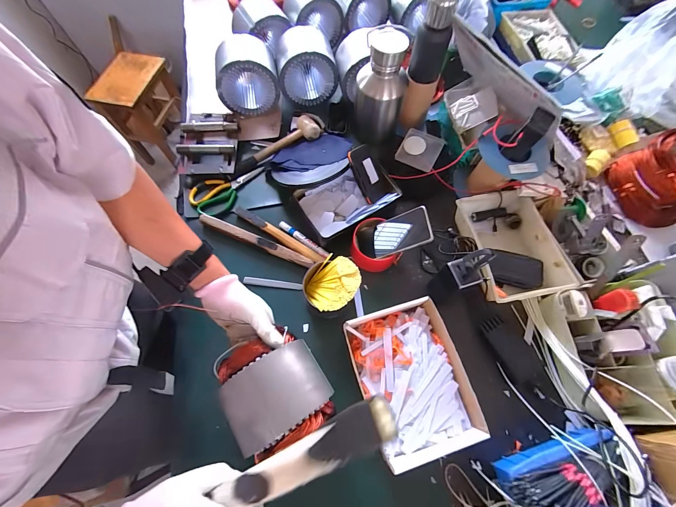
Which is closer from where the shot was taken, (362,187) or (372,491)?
(372,491)

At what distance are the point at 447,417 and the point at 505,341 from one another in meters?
0.196

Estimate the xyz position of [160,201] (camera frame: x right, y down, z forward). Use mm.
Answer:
(-248, -72, 403)

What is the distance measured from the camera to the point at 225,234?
67.0 centimetres

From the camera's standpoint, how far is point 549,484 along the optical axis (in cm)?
42.2

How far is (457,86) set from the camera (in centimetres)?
74.5

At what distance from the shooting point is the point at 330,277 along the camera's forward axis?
0.554 m

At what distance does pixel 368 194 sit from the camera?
663mm

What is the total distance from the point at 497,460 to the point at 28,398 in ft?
2.134

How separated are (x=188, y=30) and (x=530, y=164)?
1268 millimetres

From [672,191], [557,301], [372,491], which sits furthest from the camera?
[672,191]

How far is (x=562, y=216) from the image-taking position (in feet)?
2.180

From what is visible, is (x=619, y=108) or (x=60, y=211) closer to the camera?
(x=60, y=211)

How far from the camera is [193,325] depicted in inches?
22.57

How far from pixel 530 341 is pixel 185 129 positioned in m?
0.942

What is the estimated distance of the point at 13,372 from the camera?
0.771 feet

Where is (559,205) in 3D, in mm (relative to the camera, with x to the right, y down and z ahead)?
(518, -113, 676)

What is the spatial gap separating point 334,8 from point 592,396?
1.068 metres

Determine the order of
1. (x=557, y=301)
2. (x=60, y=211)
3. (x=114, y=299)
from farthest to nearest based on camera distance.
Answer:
(x=557, y=301), (x=114, y=299), (x=60, y=211)

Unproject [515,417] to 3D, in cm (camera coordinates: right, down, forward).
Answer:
(33.0, 30.5, 53.7)

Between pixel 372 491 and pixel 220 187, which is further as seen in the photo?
pixel 220 187

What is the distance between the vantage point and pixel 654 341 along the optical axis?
1.629 ft

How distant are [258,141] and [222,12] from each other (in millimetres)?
622
